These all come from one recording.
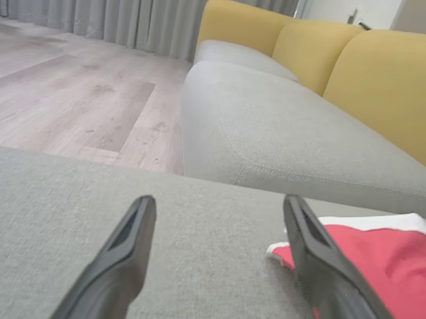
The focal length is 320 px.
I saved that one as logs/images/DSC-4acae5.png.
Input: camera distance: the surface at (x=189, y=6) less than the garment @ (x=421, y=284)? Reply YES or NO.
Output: NO
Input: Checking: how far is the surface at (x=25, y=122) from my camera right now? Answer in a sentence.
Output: The depth is 1.25 m.
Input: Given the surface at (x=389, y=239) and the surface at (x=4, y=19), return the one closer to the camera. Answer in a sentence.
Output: The surface at (x=389, y=239) is the nearer one.
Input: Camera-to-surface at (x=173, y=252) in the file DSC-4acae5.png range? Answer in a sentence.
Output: I'd estimate 0.24 m.
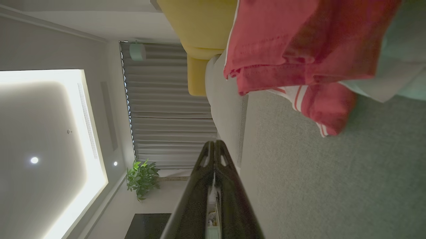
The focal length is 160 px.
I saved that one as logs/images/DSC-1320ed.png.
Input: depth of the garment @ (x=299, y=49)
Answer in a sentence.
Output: The garment @ (x=299, y=49) sits about 0.09 m away.
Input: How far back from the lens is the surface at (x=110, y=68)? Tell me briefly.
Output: About 3.32 m.
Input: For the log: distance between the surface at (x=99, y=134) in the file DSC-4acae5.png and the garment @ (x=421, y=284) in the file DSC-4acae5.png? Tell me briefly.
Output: Best guess: 1.27 m.
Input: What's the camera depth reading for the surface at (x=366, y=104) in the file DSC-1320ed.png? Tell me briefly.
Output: Looks like 0.11 m.
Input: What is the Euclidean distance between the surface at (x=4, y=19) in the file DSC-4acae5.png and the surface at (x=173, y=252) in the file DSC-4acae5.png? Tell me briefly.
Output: Approximately 3.87 m.
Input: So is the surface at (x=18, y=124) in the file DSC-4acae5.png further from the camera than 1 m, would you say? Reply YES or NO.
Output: YES
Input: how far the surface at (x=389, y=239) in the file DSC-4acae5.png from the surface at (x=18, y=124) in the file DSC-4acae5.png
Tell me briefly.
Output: About 1.31 m.
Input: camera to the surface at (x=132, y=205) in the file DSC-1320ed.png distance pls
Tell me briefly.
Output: 3.06 m or so.
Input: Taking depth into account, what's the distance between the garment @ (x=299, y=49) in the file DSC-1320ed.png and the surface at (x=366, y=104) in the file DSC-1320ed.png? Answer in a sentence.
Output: My estimate is 0.07 m.
